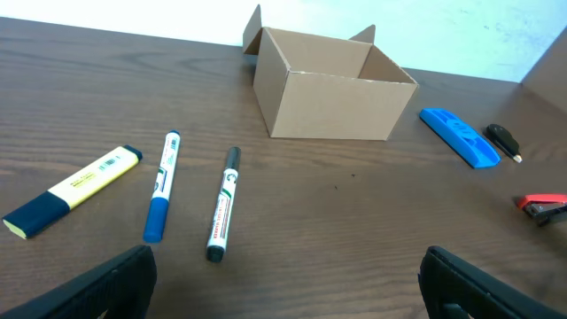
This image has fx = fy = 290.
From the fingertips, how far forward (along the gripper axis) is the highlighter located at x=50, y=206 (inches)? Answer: 4.6 in.
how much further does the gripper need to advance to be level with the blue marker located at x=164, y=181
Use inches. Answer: 6.6 in.
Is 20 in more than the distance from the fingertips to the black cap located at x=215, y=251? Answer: Yes.
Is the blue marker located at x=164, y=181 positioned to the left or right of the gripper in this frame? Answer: Left.
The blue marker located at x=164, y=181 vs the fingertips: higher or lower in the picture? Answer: Higher.
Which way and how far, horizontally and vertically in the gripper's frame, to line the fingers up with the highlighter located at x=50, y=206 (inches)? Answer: 7.4 in to the left, then 2.4 in down.
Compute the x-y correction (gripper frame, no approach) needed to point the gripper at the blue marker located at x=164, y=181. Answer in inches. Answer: 4.6 in to the left, then 2.6 in down.
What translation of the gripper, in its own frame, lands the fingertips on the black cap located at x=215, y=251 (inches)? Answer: 2.3 in to the left, then 3.9 in down, then 4.3 in forward.
